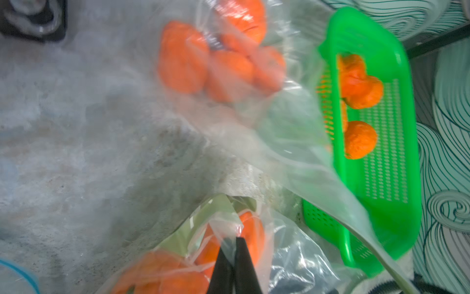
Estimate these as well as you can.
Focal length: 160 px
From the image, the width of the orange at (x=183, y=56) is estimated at 5.0 centimetres.
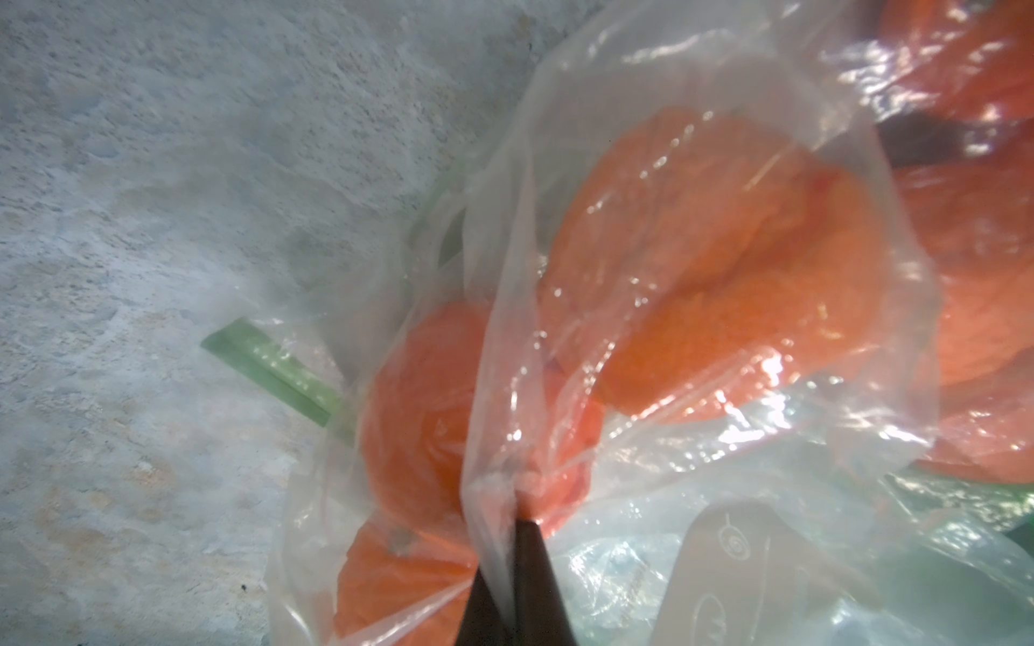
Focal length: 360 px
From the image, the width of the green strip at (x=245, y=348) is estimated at 1.7 centimetres.
